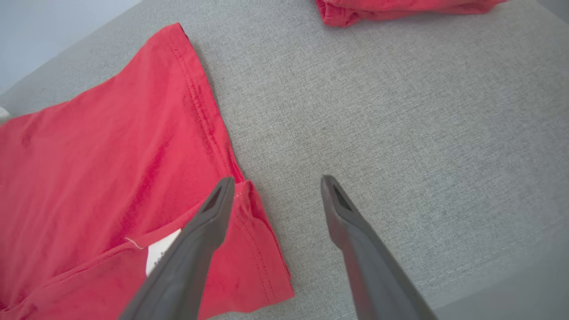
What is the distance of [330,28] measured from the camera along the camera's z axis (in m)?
0.19

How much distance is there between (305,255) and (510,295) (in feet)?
0.41

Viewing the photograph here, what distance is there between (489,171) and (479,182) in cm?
1.0

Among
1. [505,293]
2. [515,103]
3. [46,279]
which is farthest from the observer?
[46,279]

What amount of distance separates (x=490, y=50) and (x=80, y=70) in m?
0.42

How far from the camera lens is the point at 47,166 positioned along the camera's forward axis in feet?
0.66

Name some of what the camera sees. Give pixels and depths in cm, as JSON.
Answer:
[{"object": "garment", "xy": [111, 170], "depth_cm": 18.3}]

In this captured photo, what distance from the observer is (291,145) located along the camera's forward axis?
0.16 meters

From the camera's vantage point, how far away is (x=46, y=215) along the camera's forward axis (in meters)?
0.18

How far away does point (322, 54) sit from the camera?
0.596 feet

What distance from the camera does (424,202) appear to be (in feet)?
0.46

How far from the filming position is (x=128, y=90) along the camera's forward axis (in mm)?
209

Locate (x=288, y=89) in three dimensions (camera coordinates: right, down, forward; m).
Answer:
(0.003, -0.071, 0.177)

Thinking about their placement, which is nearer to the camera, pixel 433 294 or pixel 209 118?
pixel 433 294

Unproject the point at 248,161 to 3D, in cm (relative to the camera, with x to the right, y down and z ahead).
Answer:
(-2.8, -1.1, 16.7)

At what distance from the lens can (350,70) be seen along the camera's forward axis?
0.17 metres

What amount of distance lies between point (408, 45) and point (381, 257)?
0.592 ft
